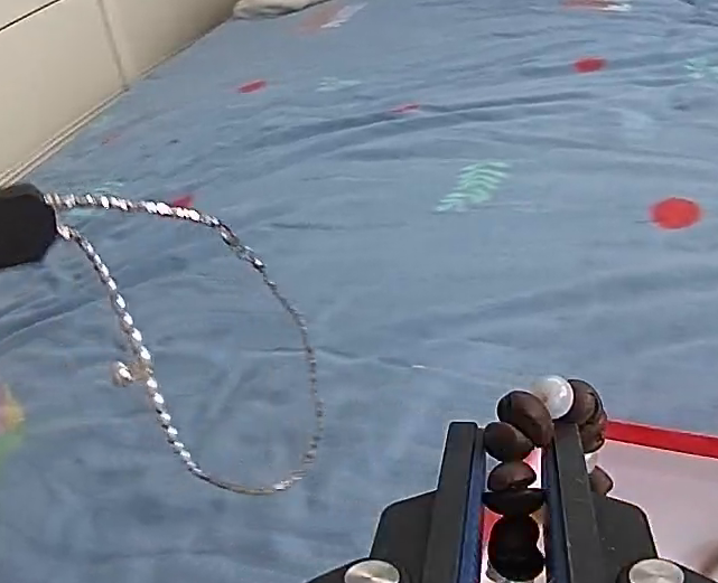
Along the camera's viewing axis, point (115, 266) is 27in out.
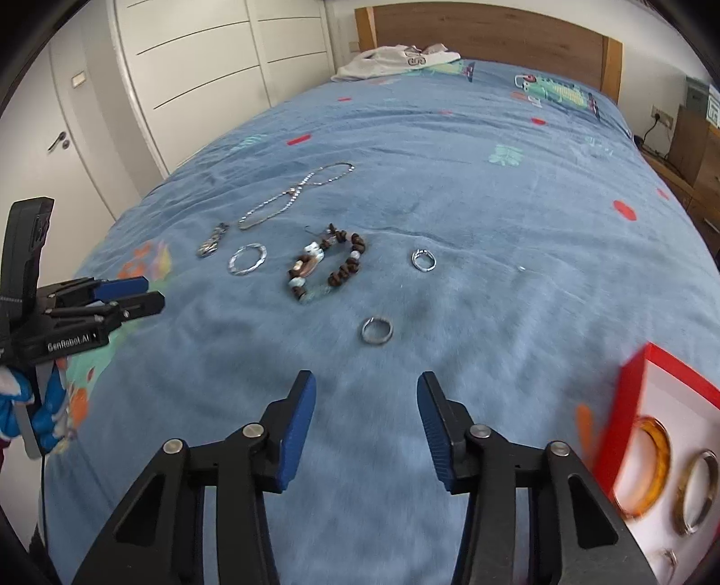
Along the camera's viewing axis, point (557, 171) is 12in out.
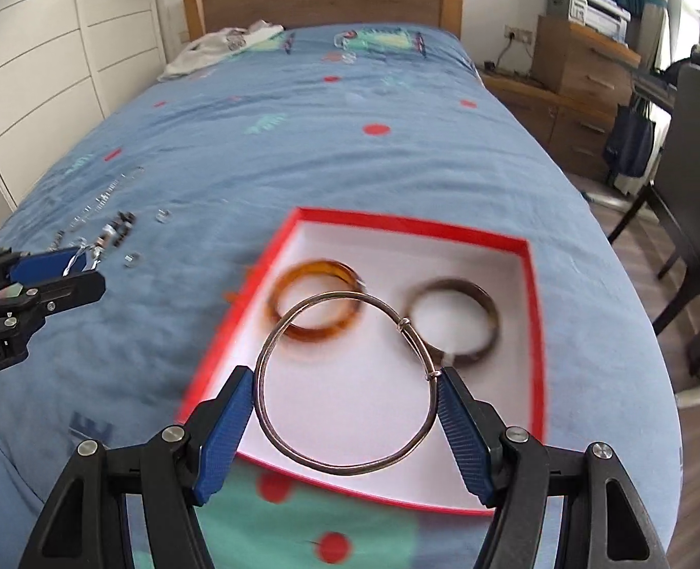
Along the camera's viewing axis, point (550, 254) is 10in out.
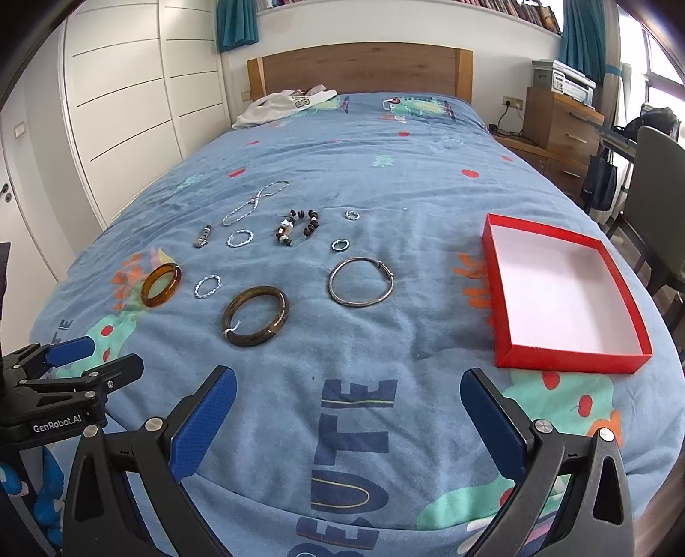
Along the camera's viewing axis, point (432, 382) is 8in out.
